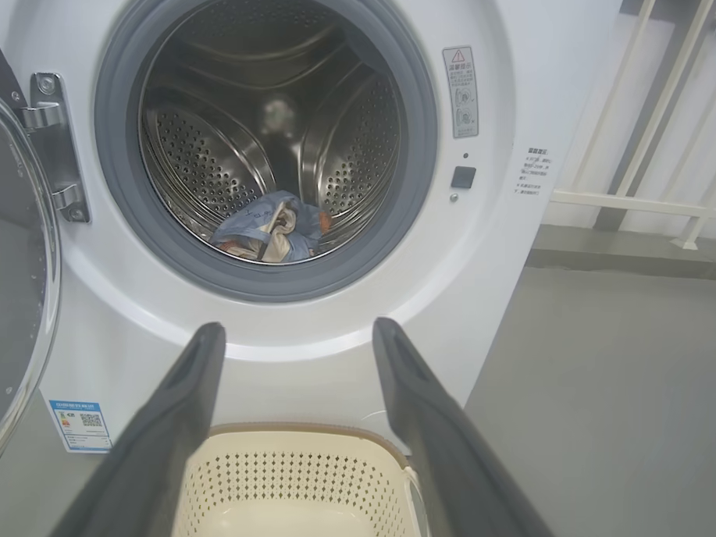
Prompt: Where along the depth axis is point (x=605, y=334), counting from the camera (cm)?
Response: 108.9 cm from the camera.

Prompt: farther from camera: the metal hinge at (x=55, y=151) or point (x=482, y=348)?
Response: It would be point (x=482, y=348).

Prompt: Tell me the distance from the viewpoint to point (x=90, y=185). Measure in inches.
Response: The camera is 14.1 in from point (x=90, y=185).

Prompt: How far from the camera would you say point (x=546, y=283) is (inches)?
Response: Its depth is about 52.0 in.

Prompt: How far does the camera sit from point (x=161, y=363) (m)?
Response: Looks like 0.447 m.

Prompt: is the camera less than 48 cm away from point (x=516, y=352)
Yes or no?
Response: no

